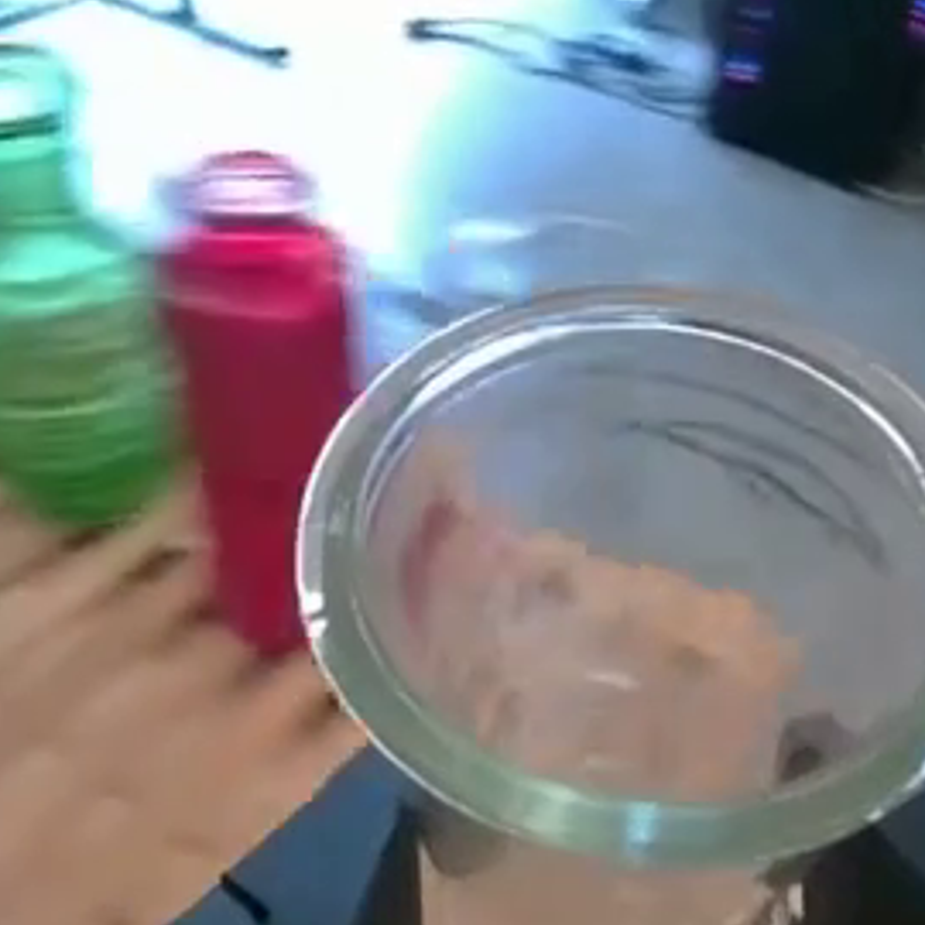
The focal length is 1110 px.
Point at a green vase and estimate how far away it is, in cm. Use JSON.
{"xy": [59, 368], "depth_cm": 30.9}
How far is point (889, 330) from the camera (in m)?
2.342
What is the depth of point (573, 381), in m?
0.084
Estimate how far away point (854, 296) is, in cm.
243.2
